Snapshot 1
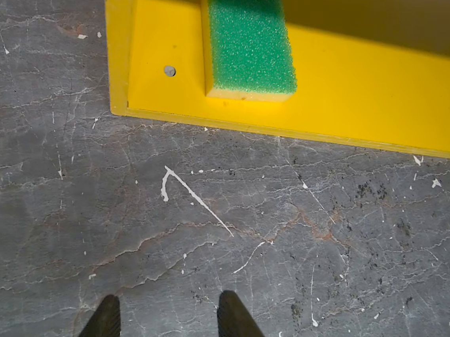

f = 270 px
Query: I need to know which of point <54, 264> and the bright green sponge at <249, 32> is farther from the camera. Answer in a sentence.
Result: In this photo, of point <54, 264> and the bright green sponge at <249, 32>, the more distant one is the bright green sponge at <249, 32>.
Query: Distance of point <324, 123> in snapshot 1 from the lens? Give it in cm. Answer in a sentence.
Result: Point <324, 123> in snapshot 1 lies at roughly 25.0 cm from the camera.
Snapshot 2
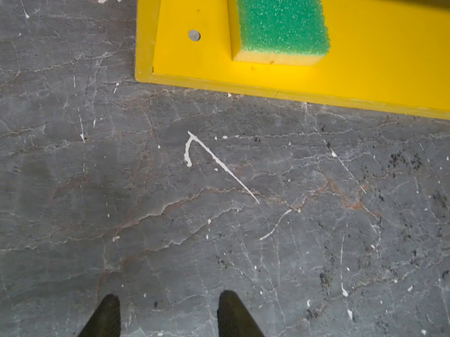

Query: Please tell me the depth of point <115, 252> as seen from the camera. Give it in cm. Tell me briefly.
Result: The z-distance from the camera to point <115, 252> is 15.8 cm.
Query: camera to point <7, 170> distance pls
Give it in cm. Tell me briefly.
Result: From the lens, point <7, 170> is about 14.6 cm away.
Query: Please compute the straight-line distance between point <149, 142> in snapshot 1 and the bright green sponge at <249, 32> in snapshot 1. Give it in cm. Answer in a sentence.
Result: The straight-line distance between point <149, 142> in snapshot 1 and the bright green sponge at <249, 32> in snapshot 1 is 11.6 cm.
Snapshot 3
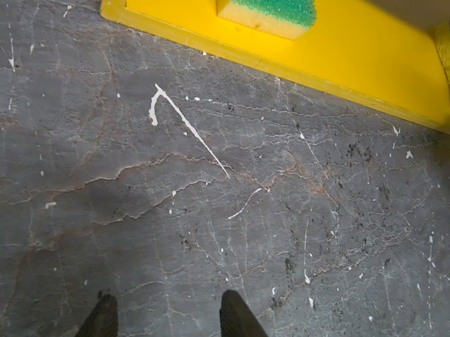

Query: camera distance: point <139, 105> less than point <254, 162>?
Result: yes
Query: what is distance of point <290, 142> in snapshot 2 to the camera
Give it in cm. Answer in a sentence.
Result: The camera is separated from point <290, 142> in snapshot 2 by 22.2 cm.
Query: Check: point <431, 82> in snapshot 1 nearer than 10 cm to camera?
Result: no
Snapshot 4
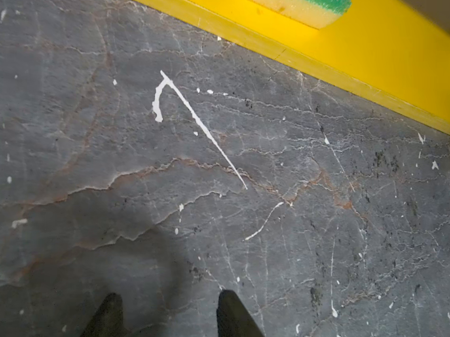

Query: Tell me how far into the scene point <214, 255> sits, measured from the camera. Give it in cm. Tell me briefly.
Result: The camera is separated from point <214, 255> by 12.3 cm.
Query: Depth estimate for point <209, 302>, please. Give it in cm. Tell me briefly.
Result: Along the camera's viewing axis, point <209, 302> is 11.6 cm out.
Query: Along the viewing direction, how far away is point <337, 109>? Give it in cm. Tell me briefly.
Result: In camera coordinates, point <337, 109> has a depth of 20.5 cm.
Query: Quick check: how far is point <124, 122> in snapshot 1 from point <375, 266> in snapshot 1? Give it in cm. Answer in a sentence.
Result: Taking depth into account, point <124, 122> in snapshot 1 and point <375, 266> in snapshot 1 are 22.5 cm apart.
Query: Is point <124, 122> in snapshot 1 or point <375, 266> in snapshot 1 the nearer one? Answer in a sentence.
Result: From the camera's viewpoint, the closer of point <124, 122> in snapshot 1 and point <375, 266> in snapshot 1 is point <124, 122> in snapshot 1.
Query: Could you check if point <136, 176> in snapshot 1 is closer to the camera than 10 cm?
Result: no
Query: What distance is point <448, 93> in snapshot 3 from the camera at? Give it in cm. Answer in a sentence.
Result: Point <448, 93> in snapshot 3 has a depth from the camera of 34.6 cm.
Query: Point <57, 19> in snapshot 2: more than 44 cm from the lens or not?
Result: no
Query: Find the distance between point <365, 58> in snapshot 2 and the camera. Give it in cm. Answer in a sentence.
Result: In camera coordinates, point <365, 58> in snapshot 2 has a depth of 25.3 cm.
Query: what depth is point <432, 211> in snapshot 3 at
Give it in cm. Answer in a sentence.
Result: The distance between the lens and point <432, 211> in snapshot 3 is 29.1 cm.
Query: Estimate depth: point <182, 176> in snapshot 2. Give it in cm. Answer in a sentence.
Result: In camera coordinates, point <182, 176> in snapshot 2 has a depth of 18.6 cm.
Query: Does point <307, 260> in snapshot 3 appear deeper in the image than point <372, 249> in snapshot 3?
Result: no
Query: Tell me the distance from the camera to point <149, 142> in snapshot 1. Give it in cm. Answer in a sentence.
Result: The camera sees point <149, 142> in snapshot 1 at a depth of 19.9 cm.
